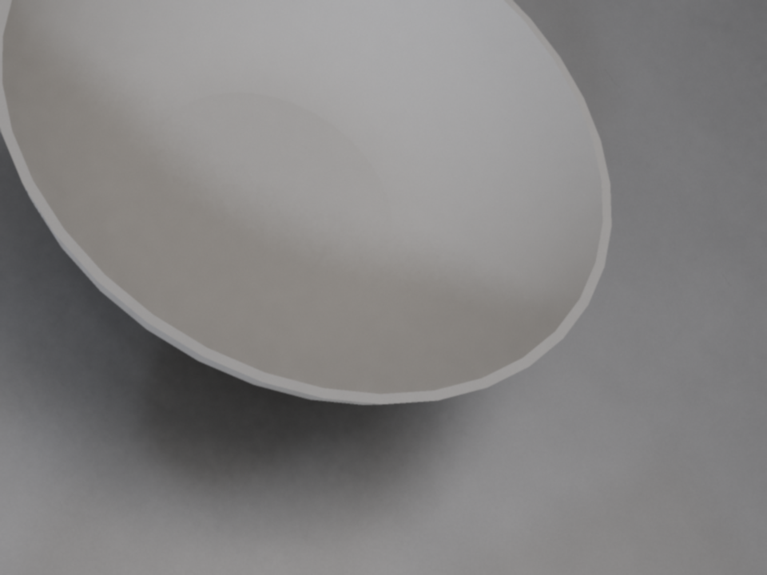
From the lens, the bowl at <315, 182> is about 530mm away.
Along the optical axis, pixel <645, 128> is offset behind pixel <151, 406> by 142mm.
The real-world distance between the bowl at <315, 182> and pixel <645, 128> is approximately 142mm.
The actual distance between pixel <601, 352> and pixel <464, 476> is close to 74mm.
